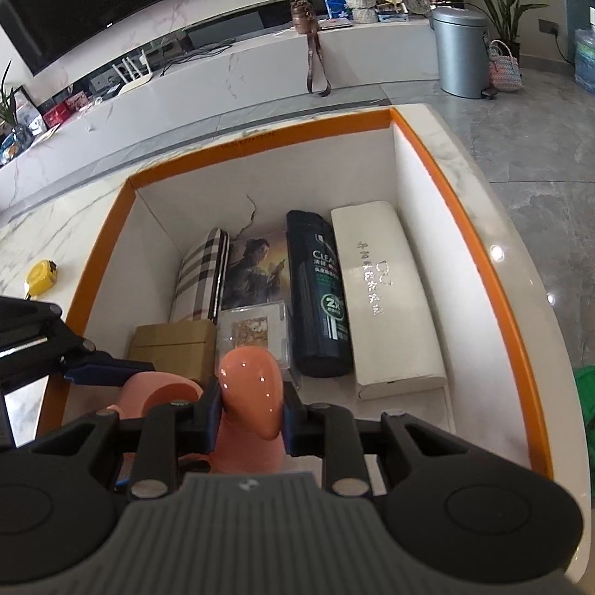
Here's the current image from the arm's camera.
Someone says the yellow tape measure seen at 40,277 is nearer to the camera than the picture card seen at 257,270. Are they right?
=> No
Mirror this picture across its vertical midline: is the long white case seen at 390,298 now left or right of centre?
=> Left
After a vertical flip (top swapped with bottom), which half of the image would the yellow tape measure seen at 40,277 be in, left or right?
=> Left
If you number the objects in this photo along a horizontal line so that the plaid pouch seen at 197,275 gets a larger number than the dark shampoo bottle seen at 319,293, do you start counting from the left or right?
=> Right
